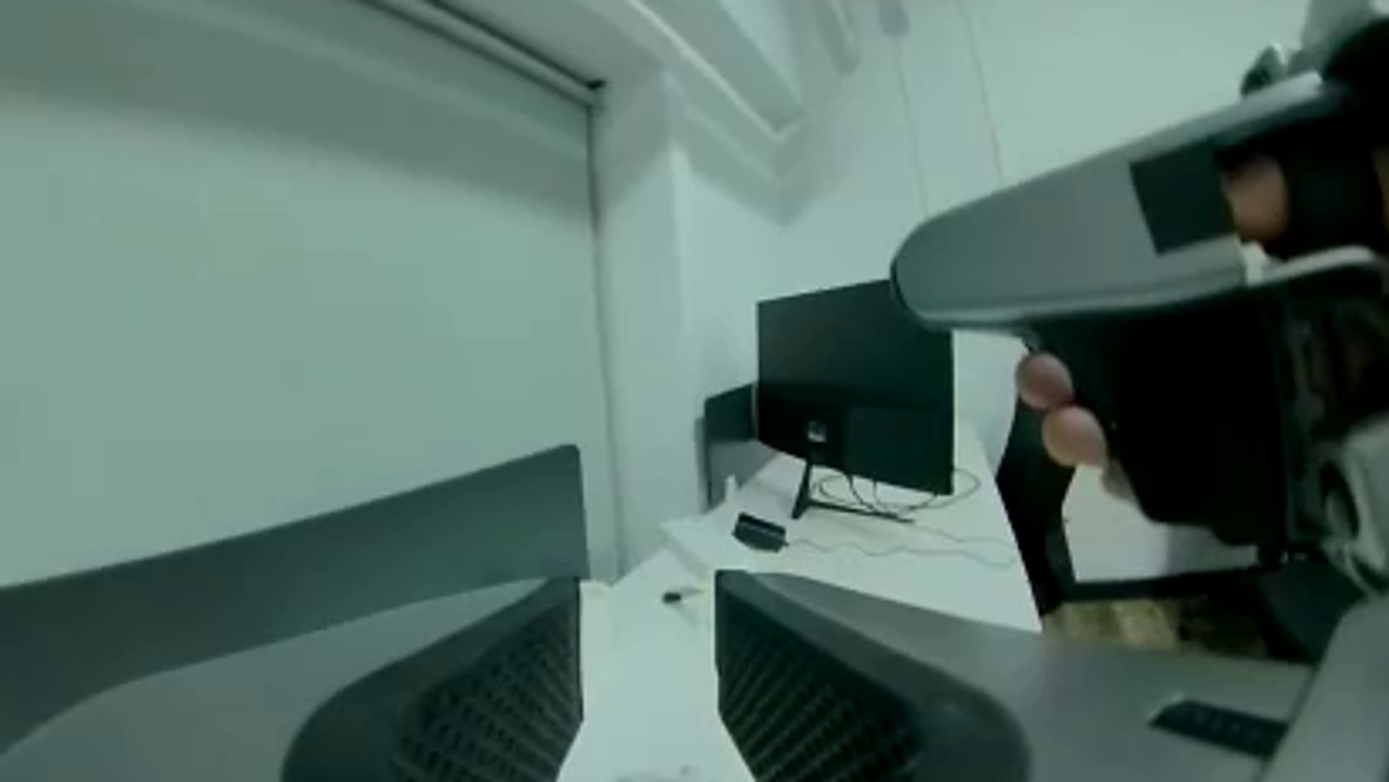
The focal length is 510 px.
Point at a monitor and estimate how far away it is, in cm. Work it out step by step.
Pixel: (854, 389)
Opposite edges: (841, 289), (864, 476)
Span in the image = √((864 − 841)² + (476 − 289)²) = 188 px
Actual span ≈ 35.4 cm
Depth = focal length × actual span ÷ span in the image = 510 × 35.4 ÷ 188 = 96.0 cm
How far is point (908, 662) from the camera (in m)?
0.062
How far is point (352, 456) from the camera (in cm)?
62.9
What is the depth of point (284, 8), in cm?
56.4
